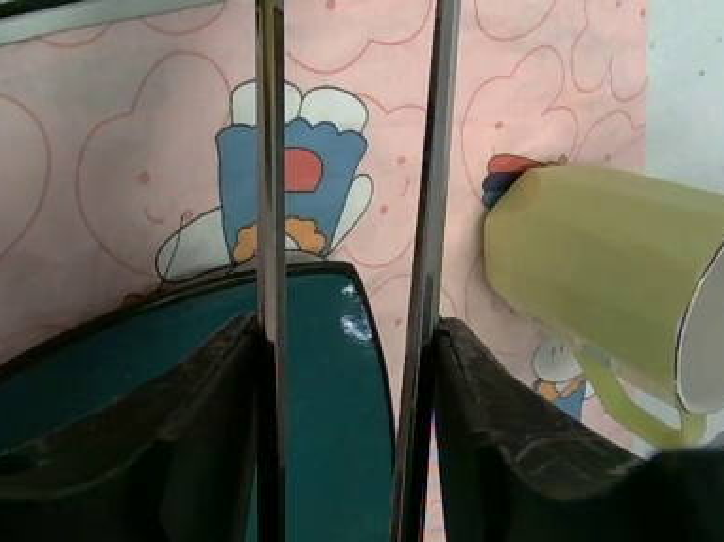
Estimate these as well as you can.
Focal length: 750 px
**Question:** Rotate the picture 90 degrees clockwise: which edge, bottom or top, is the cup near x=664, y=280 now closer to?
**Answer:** bottom

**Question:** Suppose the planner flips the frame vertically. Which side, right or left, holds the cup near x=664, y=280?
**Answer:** right

